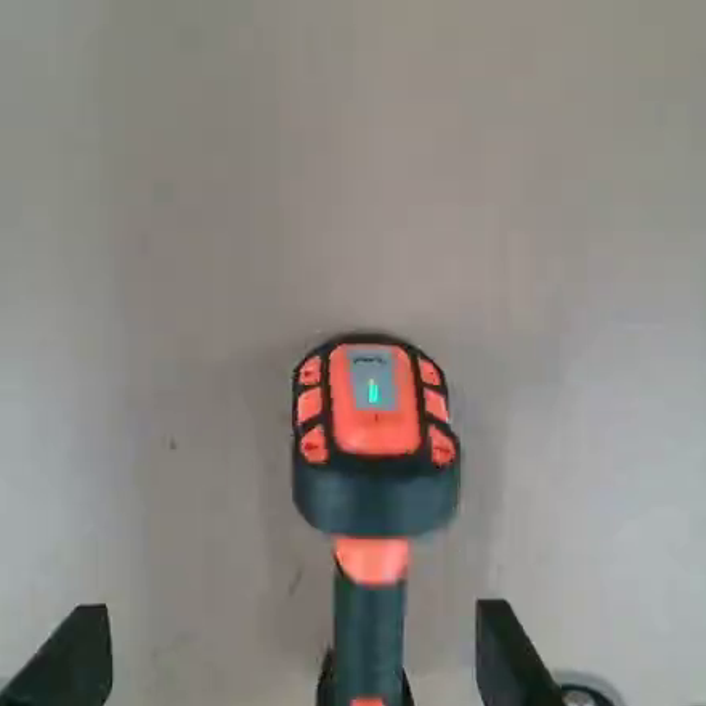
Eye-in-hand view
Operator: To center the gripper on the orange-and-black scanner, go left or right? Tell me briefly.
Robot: Looks like right.
